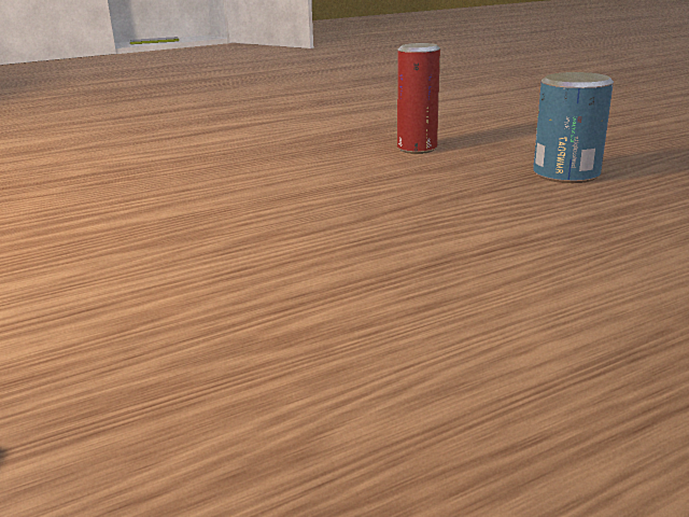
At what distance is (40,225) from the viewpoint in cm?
67.1

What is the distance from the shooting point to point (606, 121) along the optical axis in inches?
28.42

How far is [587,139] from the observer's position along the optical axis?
2.350 feet

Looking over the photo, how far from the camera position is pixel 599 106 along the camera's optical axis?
704mm

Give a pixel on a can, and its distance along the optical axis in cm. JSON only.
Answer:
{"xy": [418, 97], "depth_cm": 83.4}

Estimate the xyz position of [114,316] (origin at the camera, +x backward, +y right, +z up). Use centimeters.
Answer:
(-49.2, -17.3, -4.3)

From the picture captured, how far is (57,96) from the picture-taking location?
1.353 m

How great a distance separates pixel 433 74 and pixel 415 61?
0.097 feet

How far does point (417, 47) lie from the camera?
814mm

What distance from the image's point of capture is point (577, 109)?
703mm

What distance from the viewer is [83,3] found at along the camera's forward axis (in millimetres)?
1875

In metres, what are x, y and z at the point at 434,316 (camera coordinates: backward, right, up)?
(-0.479, 0.065, -0.042)
